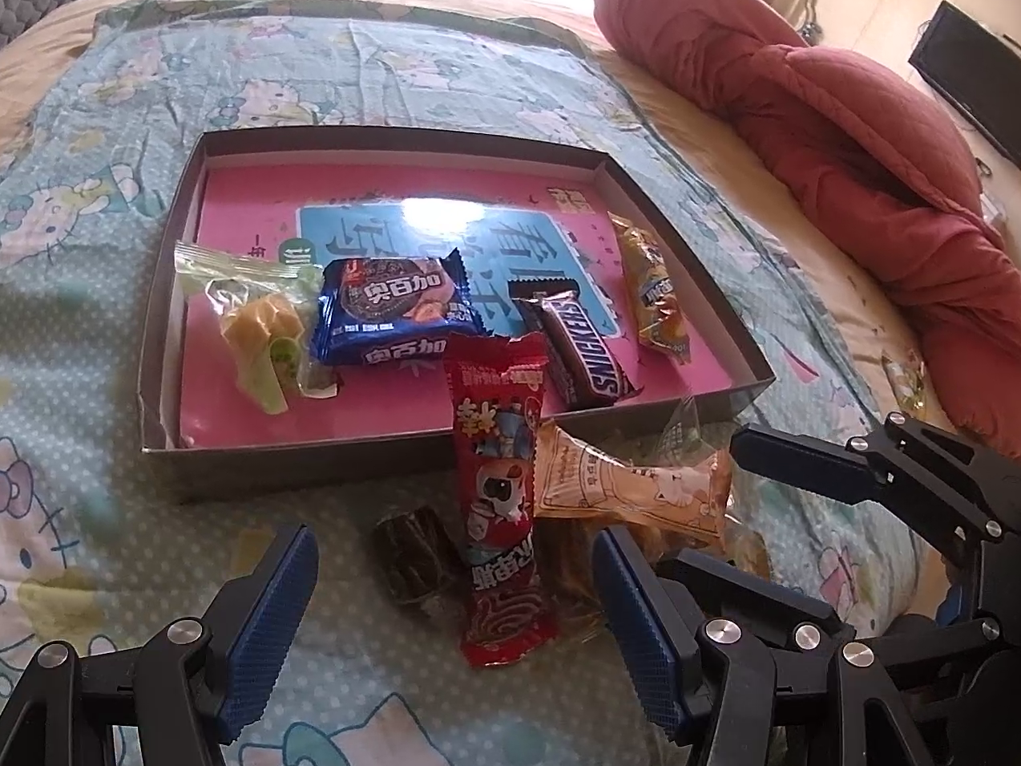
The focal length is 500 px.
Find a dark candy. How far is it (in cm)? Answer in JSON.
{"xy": [414, 560], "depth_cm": 15.8}
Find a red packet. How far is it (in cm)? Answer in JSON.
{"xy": [498, 488], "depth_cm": 15.3}
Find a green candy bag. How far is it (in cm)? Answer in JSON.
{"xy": [258, 326], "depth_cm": 17.3}
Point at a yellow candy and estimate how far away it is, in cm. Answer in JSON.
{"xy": [655, 294], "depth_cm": 26.0}
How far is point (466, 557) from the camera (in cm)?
16.7
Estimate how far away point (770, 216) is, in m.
0.49
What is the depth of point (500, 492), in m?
0.15
